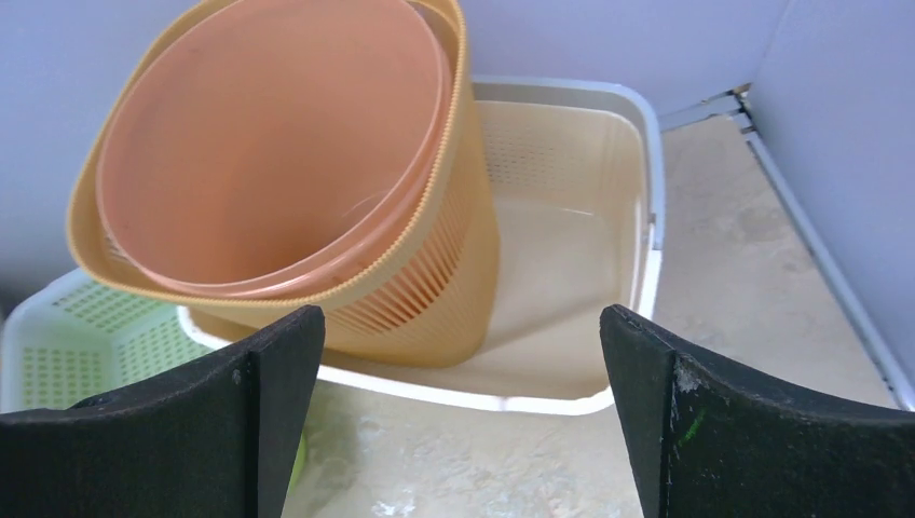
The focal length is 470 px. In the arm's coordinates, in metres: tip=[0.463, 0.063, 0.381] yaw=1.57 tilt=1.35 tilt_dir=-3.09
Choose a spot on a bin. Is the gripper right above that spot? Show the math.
Bin: pixel (432, 270)
Going straight down, the gripper lands at: (523, 401)
Gap right in the image ≈ -0.049 m
Gap up in the image ≈ 0.076 m
Image right, in the arm's axes = (cos(yaw), sin(yaw)) = (cos(1.57), sin(1.57)) = (0.001, 1.000)
Image up, in the arm's axes = (-sin(yaw), cos(yaw)) = (-1.000, 0.001)
Move = gap right * image right + gap up * image up = -0.049 * (0.001, 1.000) + 0.076 * (-1.000, 0.001) = (-0.076, -0.049) m
New position = tip + move = (0.463, 0.063) + (-0.076, -0.049) = (0.387, 0.014) m
Distance to move = sqrt((-0.076)^2 + (-0.049)^2) = 0.090 m
Lined up (within 0.02 m)? 0.090 >= 0.02, so no
